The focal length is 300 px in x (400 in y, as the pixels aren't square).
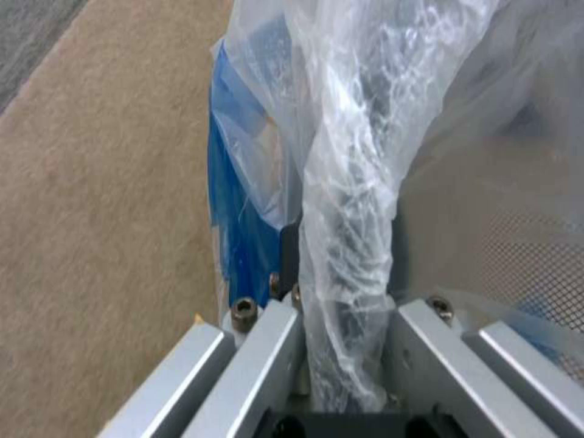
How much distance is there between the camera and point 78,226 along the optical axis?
1.158ft

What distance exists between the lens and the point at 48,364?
318 millimetres

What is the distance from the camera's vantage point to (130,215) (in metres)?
0.36

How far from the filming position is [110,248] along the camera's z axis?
35.4cm

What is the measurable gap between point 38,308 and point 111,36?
0.28 meters

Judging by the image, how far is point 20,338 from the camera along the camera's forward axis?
1.046ft

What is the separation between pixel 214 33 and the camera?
1.452 ft

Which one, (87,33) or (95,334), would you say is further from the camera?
(87,33)

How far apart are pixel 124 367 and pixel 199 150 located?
21.6cm

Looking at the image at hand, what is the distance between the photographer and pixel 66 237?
1.143ft

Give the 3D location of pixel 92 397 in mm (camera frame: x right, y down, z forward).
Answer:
(-213, 143, 317)

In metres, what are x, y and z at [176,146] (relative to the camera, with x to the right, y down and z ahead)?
(-0.151, -0.076, 0.395)

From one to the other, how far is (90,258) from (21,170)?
122mm

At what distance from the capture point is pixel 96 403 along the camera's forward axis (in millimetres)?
317

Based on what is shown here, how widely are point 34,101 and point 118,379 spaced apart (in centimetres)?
28.9

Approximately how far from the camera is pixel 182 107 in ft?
1.34

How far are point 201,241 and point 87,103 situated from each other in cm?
20.8

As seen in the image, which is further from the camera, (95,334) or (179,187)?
(179,187)

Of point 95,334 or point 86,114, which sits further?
point 86,114

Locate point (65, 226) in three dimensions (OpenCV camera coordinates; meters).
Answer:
(-0.268, 0.004, 0.350)

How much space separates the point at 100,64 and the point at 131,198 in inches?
6.19
